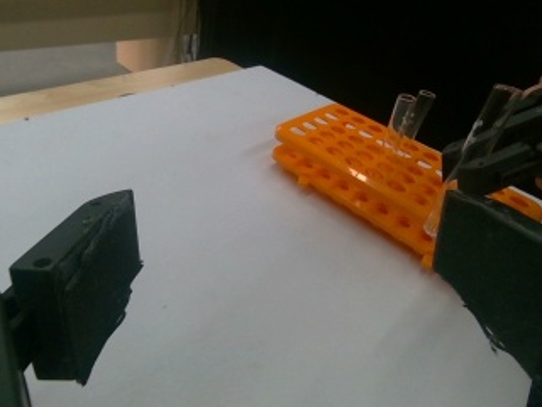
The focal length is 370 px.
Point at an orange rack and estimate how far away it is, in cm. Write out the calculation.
Pixel: (342, 161)
Edges: (294, 119), (430, 209)
Size in the image = sqrt((430 - 294)^2 + (209 - 119)^2) = 163 px
True size: about 16.3 cm
Distance from the camera = focal length * true size / size in the image = 370 * 16.3 / 163 = 37.0 cm
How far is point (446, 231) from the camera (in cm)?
9.3
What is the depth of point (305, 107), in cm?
54.6
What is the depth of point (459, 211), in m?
0.088
